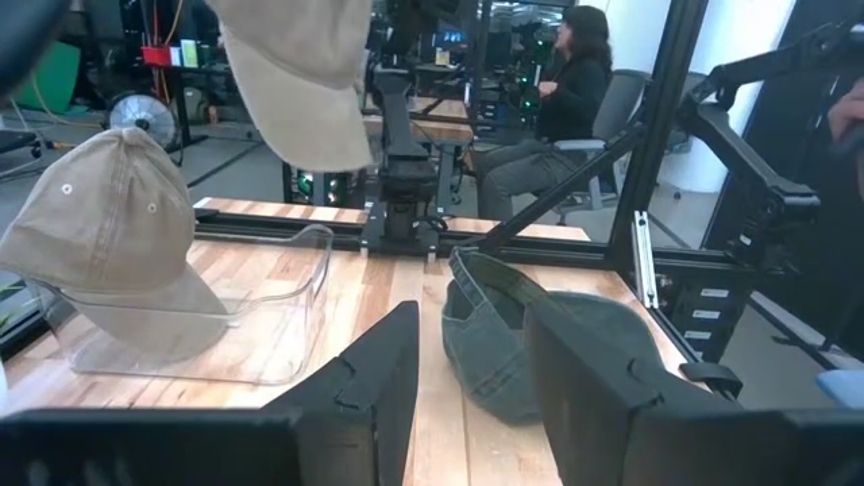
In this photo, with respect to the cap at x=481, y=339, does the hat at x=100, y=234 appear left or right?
left

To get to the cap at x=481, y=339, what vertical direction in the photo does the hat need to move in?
down

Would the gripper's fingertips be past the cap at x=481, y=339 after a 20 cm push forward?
No.

